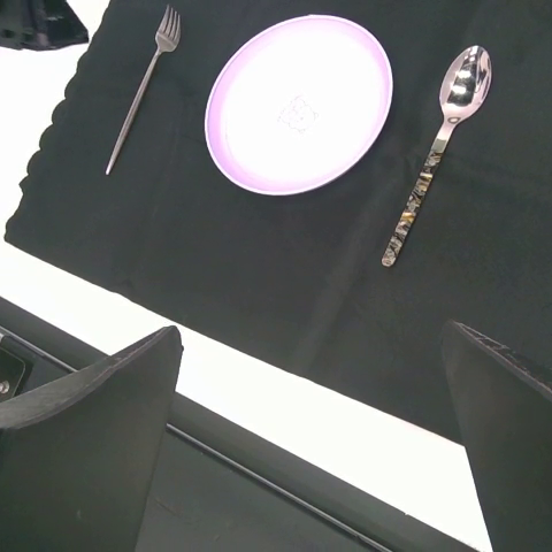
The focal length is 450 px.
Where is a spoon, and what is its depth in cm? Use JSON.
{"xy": [467, 81], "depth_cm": 40.0}
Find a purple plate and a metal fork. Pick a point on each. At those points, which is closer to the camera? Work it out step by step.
Purple plate: pixel (298, 102), depth ~ 47.0 cm
Metal fork: pixel (168, 33), depth ~ 54.8 cm
Comparison: 47.0 < 54.8
Closer to the camera: purple plate
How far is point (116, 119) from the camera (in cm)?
55.8
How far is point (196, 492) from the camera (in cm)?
41.9
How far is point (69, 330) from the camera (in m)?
0.514
